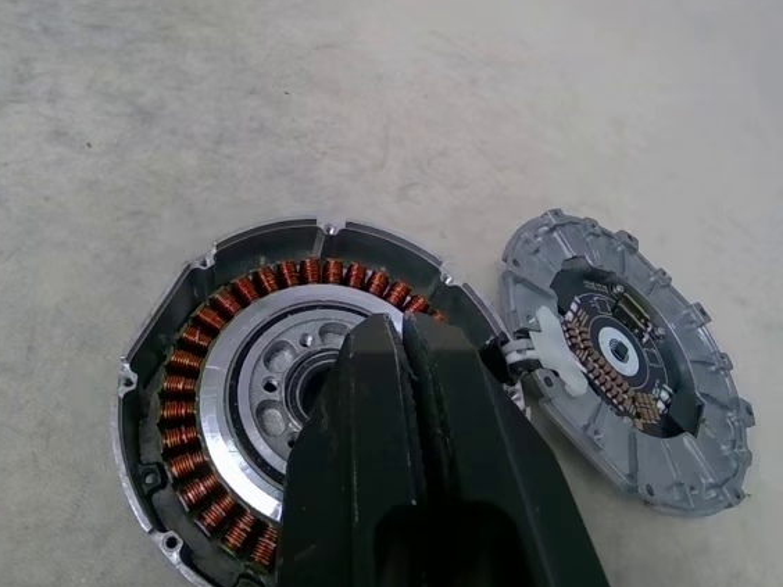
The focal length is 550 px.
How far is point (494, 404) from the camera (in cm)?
6.8
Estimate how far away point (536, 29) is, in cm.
27.2
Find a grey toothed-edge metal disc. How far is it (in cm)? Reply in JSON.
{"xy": [661, 418], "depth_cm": 14.9}
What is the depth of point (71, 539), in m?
0.120
